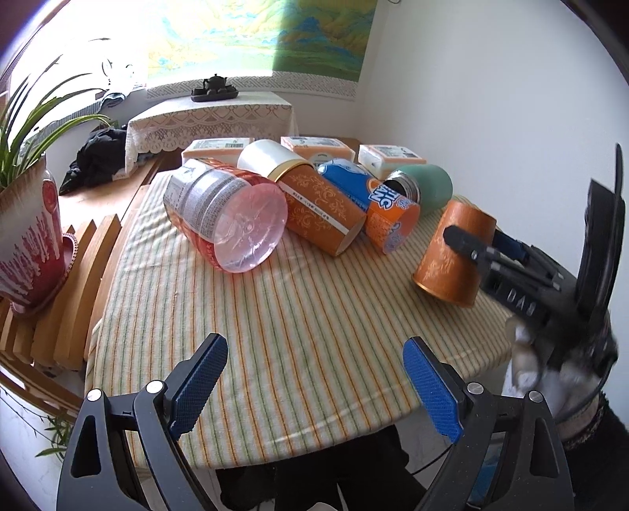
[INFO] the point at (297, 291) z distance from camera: 20.6cm.
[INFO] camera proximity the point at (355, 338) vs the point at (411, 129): The point at (355, 338).
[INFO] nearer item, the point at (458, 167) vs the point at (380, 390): The point at (380, 390).
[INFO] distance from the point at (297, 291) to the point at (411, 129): 137.4cm.
